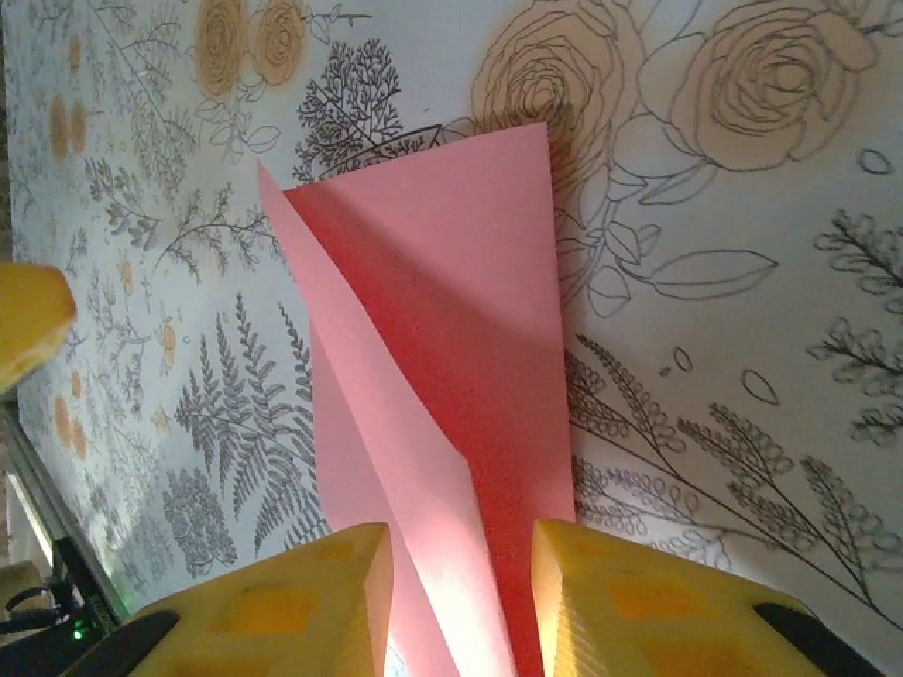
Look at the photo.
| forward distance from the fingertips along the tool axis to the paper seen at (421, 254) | 0.054 m |
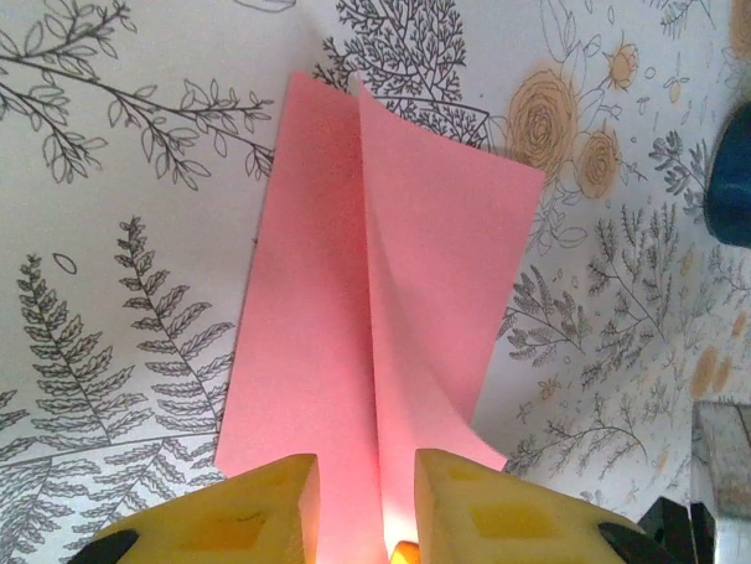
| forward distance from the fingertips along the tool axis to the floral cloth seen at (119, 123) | 0.031 m |
